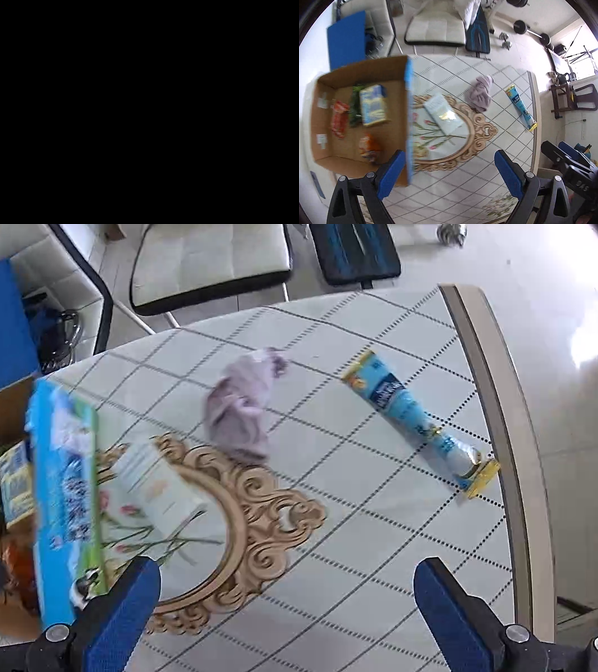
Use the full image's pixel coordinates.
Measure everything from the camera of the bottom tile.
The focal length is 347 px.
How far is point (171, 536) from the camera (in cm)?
33.6
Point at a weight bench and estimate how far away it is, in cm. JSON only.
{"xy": [351, 231], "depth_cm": 103.6}
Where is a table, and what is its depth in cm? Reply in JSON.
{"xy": [491, 399], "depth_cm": 31.7}
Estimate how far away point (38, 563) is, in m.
0.229
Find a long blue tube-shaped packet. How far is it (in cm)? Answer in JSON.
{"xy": [418, 424], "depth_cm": 29.8}
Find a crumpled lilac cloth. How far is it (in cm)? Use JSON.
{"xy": [244, 405], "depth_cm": 30.5}
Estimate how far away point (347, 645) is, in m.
0.298
